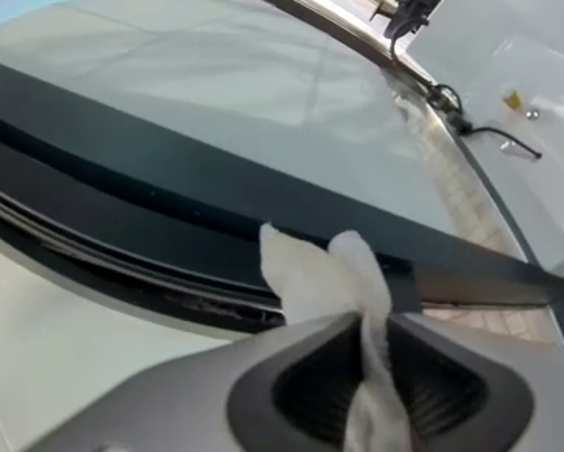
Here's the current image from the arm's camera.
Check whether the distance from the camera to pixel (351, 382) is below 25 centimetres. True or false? True
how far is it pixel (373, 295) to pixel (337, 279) 1.9 centimetres
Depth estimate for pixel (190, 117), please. 35.8 centimetres
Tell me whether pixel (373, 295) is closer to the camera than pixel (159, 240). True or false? True
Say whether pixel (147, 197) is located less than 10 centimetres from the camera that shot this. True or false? False
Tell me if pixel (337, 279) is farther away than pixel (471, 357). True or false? True
